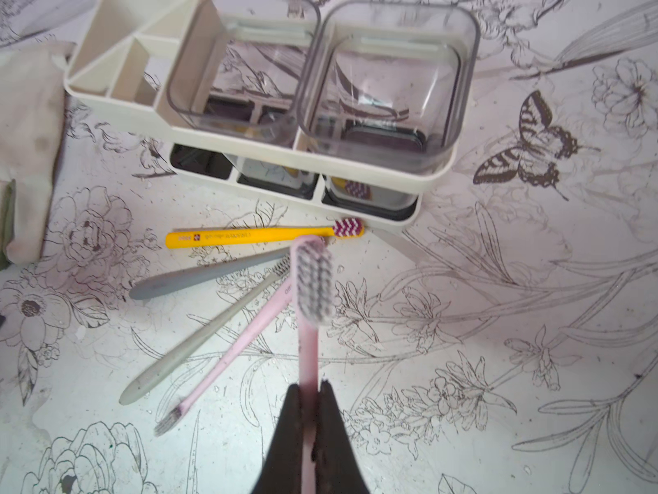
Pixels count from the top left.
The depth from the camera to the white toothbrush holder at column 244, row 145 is 0.15 metres.
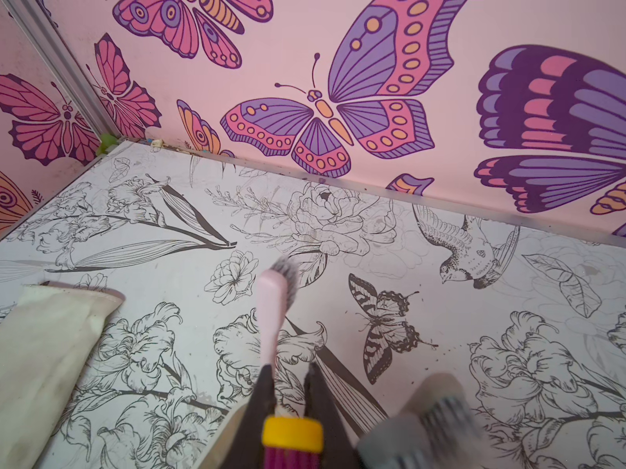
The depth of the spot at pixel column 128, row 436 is 0.21 metres.
